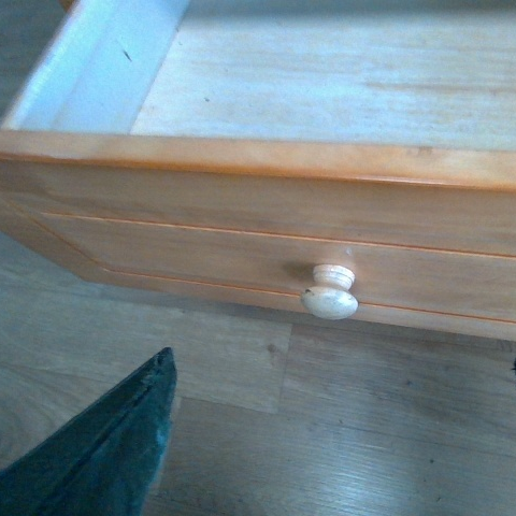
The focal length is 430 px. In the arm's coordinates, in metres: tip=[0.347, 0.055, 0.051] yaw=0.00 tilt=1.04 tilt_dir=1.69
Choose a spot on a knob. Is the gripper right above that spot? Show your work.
Knob: at (331, 291)
Where the gripper would land: (384, 469)
Gap right in the image: about -0.008 m
Gap up in the image: about 0.046 m
Image right, in the arm's axes = (cos(yaw), sin(yaw)) = (cos(0.00), sin(0.00)) = (1.000, 0.000)
Image up, in the arm's axes = (-sin(yaw), cos(yaw)) = (0.000, 1.000)
Move = gap right * image right + gap up * image up = -0.008 * (1.000, 0.000) + 0.046 * (0.000, 1.000) = (-0.008, 0.046) m
New position = tip + move = (0.347, 0.055) + (-0.008, 0.046) = (0.339, 0.101) m
Length of the move = sqrt((-0.008)^2 + 0.046^2) = 0.047 m
Lined up (within 0.02 m)? 0.047 >= 0.02, so no
